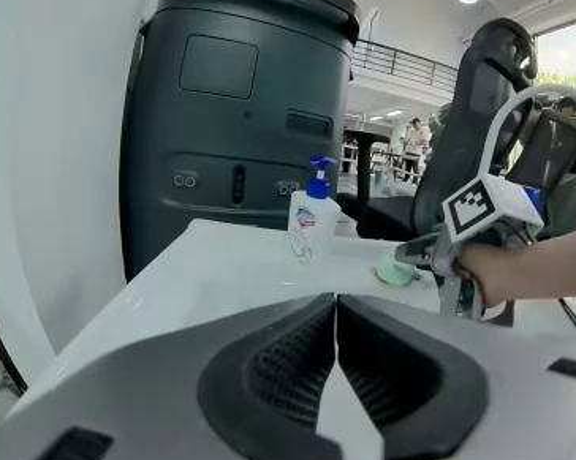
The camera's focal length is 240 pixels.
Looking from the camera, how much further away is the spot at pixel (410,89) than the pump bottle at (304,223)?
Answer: about 429.4 cm
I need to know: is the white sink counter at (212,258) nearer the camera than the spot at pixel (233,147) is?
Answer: yes
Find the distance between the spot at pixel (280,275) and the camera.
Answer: about 32.8 cm
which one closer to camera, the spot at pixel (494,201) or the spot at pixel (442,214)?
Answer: the spot at pixel (494,201)
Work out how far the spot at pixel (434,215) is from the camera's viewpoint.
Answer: about 62.7 cm
